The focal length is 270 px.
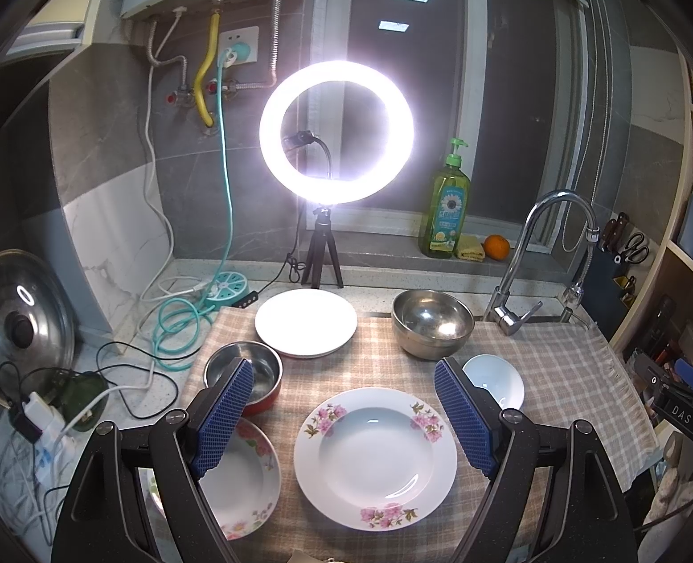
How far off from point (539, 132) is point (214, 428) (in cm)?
93.0

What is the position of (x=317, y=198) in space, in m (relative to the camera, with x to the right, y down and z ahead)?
(-0.052, -0.148, 0.474)

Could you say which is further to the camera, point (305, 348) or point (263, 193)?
point (263, 193)

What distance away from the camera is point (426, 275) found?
645mm

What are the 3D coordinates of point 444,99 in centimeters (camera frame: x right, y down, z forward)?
(24.1, -44.8, 53.4)

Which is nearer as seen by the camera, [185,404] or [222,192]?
[185,404]

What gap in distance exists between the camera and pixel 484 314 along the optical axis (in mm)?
552

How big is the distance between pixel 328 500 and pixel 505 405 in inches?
10.93

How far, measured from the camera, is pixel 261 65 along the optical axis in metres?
0.40

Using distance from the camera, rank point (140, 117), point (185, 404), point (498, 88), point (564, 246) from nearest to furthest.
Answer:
point (185, 404), point (140, 117), point (498, 88), point (564, 246)

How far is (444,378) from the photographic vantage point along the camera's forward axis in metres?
0.11

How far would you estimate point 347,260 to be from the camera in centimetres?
63.6

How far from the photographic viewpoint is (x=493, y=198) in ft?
2.31

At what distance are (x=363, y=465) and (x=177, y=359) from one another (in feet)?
1.23

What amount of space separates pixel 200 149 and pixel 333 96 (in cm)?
31.5

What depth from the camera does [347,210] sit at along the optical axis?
694 mm

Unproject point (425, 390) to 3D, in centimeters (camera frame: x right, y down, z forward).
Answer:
(12.3, 16.7, 38.7)

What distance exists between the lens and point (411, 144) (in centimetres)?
42.5

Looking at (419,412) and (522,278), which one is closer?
(419,412)

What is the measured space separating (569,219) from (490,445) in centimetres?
88.2

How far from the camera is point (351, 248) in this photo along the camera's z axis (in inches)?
25.39

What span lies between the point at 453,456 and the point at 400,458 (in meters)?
0.07

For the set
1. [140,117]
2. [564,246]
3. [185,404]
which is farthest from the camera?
[564,246]
